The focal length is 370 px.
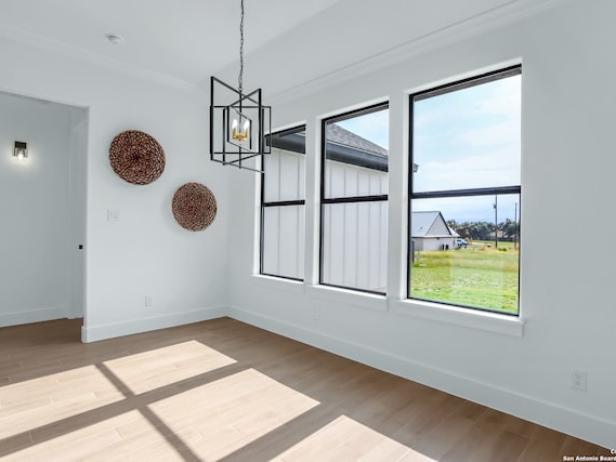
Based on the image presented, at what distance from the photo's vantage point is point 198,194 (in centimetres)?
449

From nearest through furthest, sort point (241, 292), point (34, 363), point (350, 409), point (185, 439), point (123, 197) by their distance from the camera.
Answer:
1. point (185, 439)
2. point (350, 409)
3. point (34, 363)
4. point (123, 197)
5. point (241, 292)

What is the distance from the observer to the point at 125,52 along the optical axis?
355 centimetres

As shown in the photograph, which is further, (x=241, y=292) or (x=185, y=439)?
(x=241, y=292)

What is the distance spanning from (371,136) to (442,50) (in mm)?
918

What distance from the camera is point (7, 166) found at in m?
4.25

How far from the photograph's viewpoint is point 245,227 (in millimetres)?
4632

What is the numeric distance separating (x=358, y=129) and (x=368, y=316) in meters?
1.78

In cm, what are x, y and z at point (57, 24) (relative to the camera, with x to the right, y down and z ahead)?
(-208, -172, 306)

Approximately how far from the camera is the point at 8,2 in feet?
9.07

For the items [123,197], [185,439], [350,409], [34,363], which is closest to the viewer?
[185,439]

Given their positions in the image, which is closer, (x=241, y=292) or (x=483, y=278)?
(x=483, y=278)

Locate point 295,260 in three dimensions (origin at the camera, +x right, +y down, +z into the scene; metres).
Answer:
(-0.15, 0.34, 4.22)

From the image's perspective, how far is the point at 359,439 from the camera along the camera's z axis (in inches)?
82.5

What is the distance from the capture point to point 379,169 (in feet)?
11.1

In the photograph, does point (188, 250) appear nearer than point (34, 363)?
No

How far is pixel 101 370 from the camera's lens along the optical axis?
3.02m

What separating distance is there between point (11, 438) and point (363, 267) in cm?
274

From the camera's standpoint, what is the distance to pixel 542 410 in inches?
89.0

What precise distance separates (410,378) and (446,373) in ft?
1.01

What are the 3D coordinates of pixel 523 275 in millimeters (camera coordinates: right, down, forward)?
(1406, 289, 2389)

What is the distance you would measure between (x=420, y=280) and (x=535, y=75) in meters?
1.66

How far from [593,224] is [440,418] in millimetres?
1492
